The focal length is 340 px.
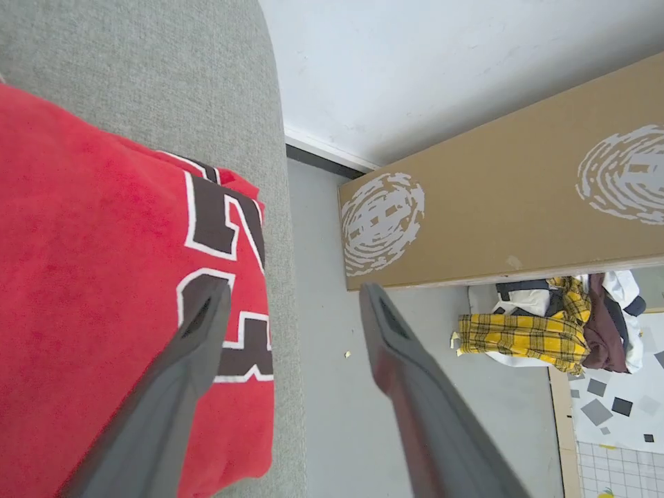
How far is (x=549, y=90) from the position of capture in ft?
1.871

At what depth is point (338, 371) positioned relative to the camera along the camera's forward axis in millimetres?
676

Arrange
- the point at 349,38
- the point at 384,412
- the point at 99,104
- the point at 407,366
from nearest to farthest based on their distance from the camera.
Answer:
1. the point at 407,366
2. the point at 99,104
3. the point at 349,38
4. the point at 384,412

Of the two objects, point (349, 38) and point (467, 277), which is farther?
point (467, 277)

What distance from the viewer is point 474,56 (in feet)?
1.584

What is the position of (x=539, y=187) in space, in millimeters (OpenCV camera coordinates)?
(294, -87, 513)

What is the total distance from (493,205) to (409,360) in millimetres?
537

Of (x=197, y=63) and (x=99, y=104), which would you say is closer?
(x=99, y=104)

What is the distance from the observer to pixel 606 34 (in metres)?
0.461

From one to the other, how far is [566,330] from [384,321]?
970mm

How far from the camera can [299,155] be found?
0.701 m

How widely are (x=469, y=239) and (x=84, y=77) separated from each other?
0.557 m

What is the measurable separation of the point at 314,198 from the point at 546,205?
40.0cm

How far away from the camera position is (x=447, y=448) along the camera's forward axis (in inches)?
2.55

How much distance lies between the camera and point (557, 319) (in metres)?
0.886

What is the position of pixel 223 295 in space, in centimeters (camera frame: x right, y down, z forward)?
(-3.1, 1.3, 9.5)

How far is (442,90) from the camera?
1.816ft

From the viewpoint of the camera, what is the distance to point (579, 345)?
2.854ft

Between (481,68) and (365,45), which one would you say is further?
(481,68)

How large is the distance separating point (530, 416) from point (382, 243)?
0.985 m

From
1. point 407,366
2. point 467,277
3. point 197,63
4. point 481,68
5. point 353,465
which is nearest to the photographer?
point 407,366

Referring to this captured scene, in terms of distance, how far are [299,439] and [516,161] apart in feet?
1.670

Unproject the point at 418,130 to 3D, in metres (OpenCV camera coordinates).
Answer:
(0.161, -0.225, 0.665)
